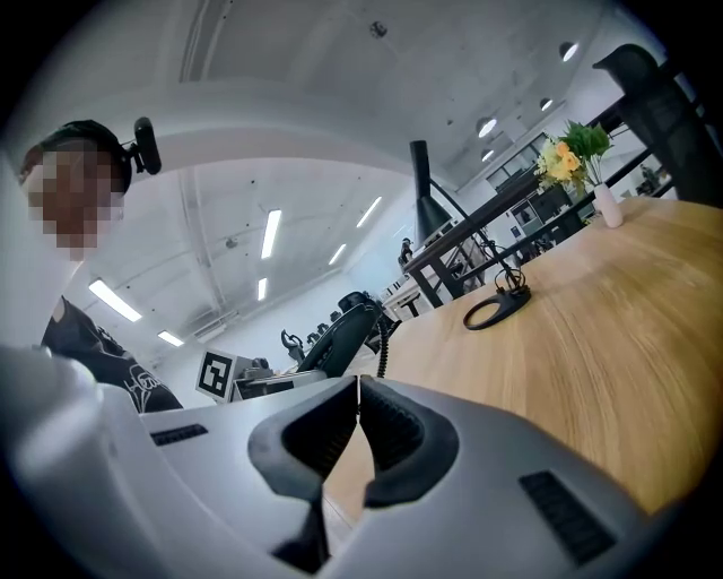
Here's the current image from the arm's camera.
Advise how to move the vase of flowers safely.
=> Grip the vase gently around its body and keep it upright so that it doesn't tip or damage the flowers.
How far into the scene is the spot at (x=359, y=144), counting from the camera (m)?
=> That's 1.32 m.
Say the depth of the spot at (x=364, y=182). (Unit: m)
=> Close to 4.25 m.
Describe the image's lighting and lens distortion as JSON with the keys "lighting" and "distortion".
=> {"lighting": "bright indoor ceiling lights", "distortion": "strong fisheye with dark corners"}
The spot at (x=281, y=362) and the point near (x=351, y=300): which one is nearer to the camera?
=> The point near (x=351, y=300) is the nearer one.
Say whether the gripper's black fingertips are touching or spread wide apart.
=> The fingertips are touching or nearly touching at their tips.
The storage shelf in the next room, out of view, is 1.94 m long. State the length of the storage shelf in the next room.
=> 1.94 m
